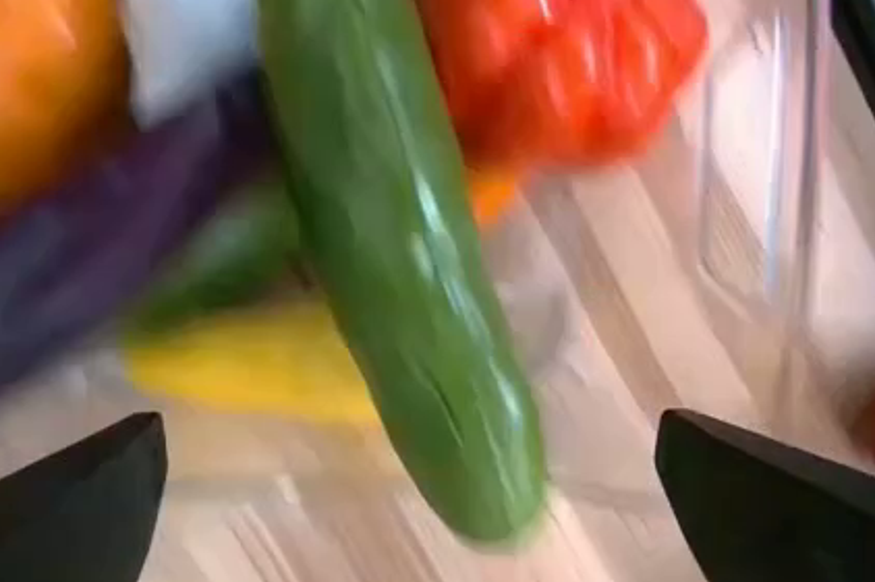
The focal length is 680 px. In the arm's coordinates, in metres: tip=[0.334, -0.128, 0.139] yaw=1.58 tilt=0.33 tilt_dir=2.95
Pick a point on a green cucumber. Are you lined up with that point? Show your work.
Green cucumber: pixel (401, 262)
Where the gripper would land: (393, 401)
Error right in the image ≈ 0.001 m
Error up in the image ≈ 0.032 m
Image right, in the arm's axes = (cos(yaw), sin(yaw)) = (cos(1.58), sin(1.58)) = (-0.009, 1.000)
Image up, in the arm's axes = (-sin(yaw), cos(yaw)) = (-1.000, -0.009)
Move = error right · image right + error up · image up = 0.001 · (-0.009, 1.000) + 0.032 · (-1.000, -0.009) = (-0.032, 0.001) m
Goal = tip + move = (0.334, -0.128) + (-0.032, 0.001) = (0.302, -0.127) m
Length of the move = √((-0.032)² + 0.001²) = 0.032 m
Lined up (within 0.02 m)? 0.032 ≥ 0.02, so no
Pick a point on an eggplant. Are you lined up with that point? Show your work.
Eggplant: pixel (40, 293)
Where the gripper would land: (393, 401)
Error right in the image ≈ -0.085 m
Error up in the image ≈ 0.026 m
Image right, in the arm's axes = (cos(yaw), sin(yaw)) = (cos(1.58), sin(1.58)) = (-0.009, 1.000)
Image up, in the arm's axes = (-sin(yaw), cos(yaw)) = (-1.000, -0.009)
Move = error right · image right + error up · image up = -0.085 · (-0.009, 1.000) + 0.026 · (-1.000, -0.009) = (-0.025, -0.085) m
Goal = tip + move = (0.334, -0.128) + (-0.025, -0.085) = (0.309, -0.213) m
Length of the move = √((-0.025)² + (-0.085)²) = 0.089 m
Lined up (within 0.02 m)? 0.089 ≥ 0.02, so no
